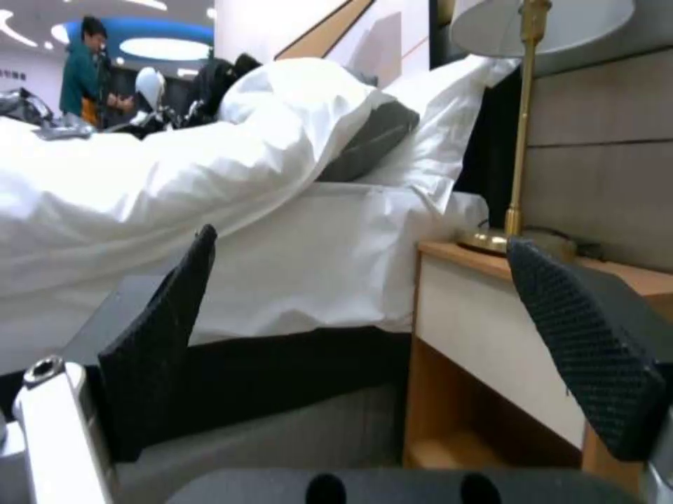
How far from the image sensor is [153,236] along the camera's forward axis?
1.506ft

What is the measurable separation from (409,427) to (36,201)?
74.9 centimetres

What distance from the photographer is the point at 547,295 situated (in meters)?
0.100

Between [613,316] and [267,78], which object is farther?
[267,78]

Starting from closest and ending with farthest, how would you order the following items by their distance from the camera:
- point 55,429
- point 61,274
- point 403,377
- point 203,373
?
point 55,429 < point 61,274 < point 203,373 < point 403,377

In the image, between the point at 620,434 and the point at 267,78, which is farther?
the point at 267,78

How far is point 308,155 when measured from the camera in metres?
0.572

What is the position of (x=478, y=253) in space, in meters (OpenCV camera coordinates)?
(0.275, 0.002, 0.660)

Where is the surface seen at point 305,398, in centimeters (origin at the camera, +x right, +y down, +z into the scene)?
(-6.6, 22.4, 68.5)

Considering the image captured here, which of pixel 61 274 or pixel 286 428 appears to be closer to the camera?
pixel 61 274

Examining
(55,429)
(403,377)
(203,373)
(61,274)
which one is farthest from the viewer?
(403,377)

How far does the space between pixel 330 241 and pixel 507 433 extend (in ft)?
2.028

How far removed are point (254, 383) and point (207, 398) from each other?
8.3cm

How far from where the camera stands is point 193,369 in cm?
55.2

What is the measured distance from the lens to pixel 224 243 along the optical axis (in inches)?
20.71

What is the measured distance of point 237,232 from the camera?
53.3 cm

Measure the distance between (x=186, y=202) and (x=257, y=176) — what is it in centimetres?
10.7

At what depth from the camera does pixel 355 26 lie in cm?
116.0

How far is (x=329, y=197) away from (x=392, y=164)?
0.250 metres

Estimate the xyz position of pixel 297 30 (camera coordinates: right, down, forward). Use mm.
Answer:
(-199, -821, 1666)

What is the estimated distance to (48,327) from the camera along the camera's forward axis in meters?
0.433

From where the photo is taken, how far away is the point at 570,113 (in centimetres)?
75.4

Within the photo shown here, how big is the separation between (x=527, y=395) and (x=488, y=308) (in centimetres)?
11.8
